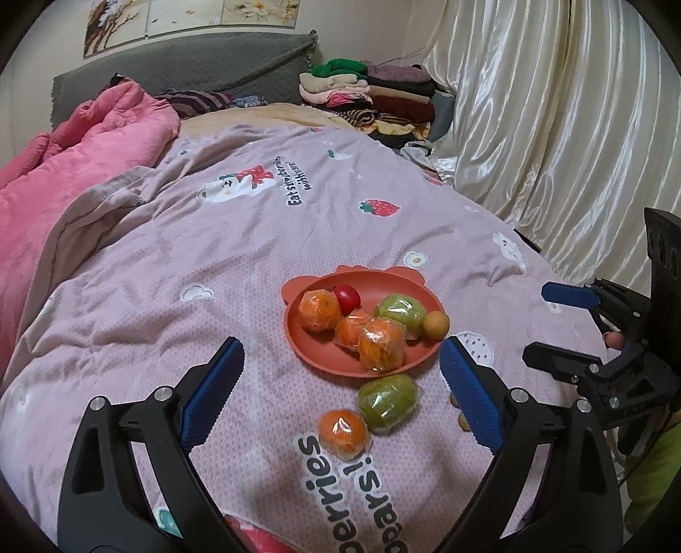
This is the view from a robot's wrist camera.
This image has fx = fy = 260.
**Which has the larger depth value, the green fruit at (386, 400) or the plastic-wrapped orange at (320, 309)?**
the plastic-wrapped orange

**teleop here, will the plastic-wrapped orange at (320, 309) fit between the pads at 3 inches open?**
yes

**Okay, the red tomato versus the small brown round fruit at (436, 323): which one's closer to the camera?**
the small brown round fruit

